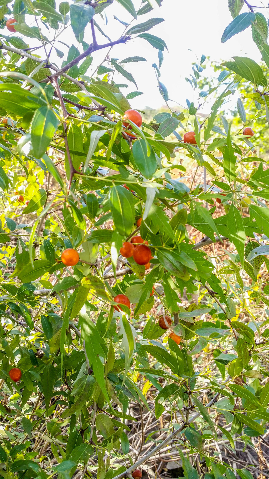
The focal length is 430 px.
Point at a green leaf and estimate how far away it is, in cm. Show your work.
Pixel: (236, 231)
Opposite edges: (232, 204), (242, 264)
Size in the image = sqrt((242 - 232)**2 + (264 - 204)**2) = 61 px
Real size ~ 6.5 cm
Depth = focal length * real size / size in the image = 430 * 6.5 / 61 = 45.8 cm
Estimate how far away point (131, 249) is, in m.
0.476
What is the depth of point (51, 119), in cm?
38.4
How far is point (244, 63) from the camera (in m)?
0.527
